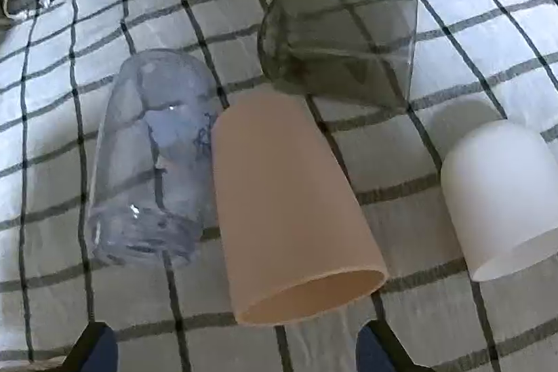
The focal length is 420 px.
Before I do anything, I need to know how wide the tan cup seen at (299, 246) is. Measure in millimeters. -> 63 millimeters
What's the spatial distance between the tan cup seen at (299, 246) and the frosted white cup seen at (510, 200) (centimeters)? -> 9.8 centimeters
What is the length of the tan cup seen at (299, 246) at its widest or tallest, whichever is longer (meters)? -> 0.122 meters
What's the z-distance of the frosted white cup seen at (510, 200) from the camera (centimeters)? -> 15.6 centimeters
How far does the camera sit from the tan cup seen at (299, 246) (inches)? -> 6.7 inches
